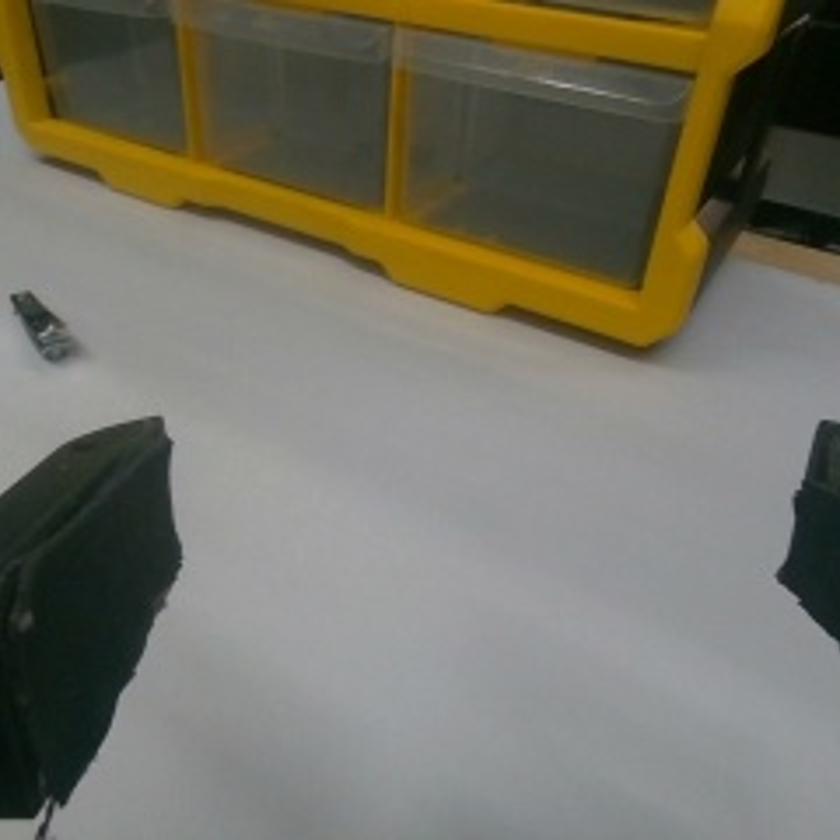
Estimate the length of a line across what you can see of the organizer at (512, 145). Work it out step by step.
Physical span ≈ 33.6 cm
Edges: (99, 173), (761, 173)
Span in pixels = 761 − 99 = 662 px
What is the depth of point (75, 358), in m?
0.285
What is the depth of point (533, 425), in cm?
26.7
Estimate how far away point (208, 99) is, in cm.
37.0
